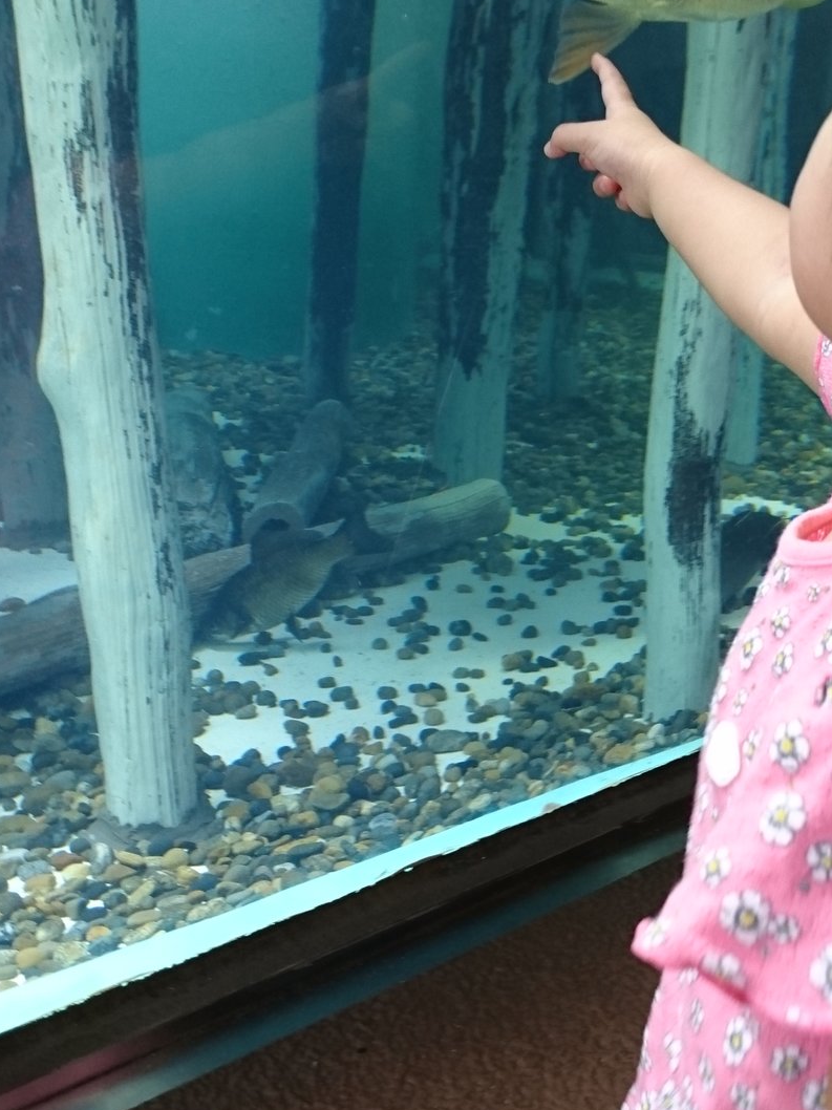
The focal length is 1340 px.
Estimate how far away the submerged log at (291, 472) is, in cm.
148.3
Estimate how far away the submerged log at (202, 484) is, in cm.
143.7
